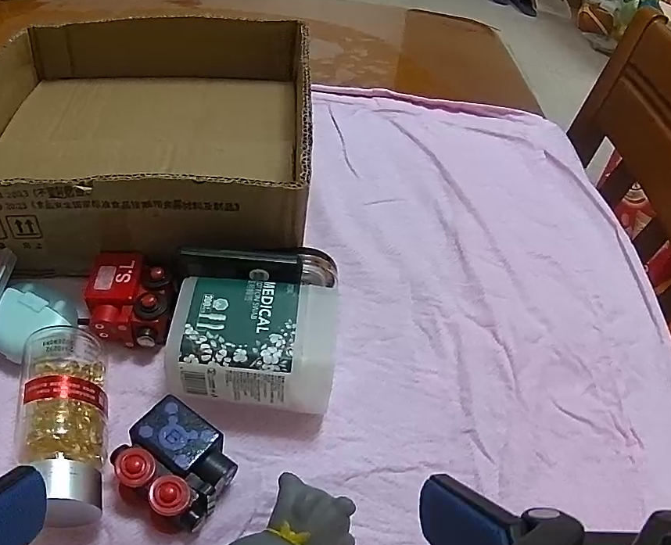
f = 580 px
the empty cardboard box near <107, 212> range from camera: 30.4 centimetres
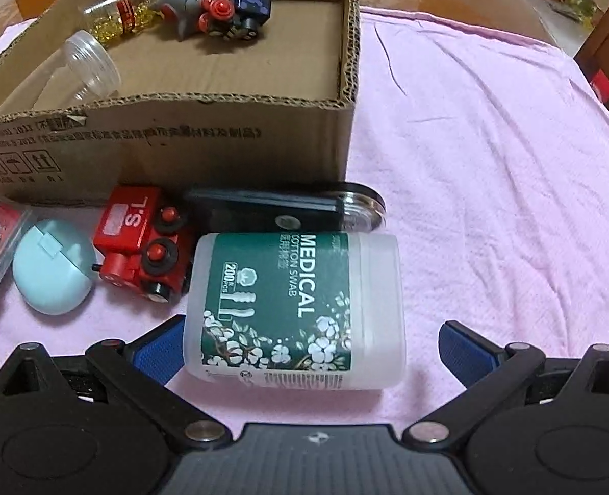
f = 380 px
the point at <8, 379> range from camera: 6.5 centimetres
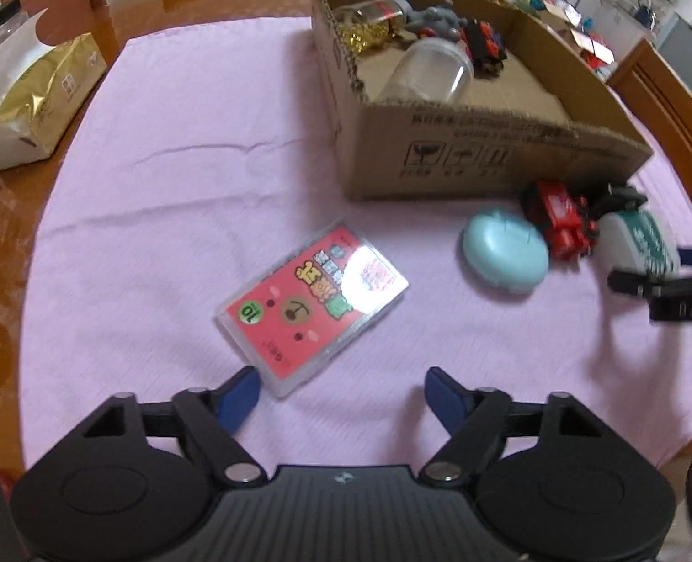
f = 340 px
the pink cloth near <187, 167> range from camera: 19.9 centimetres
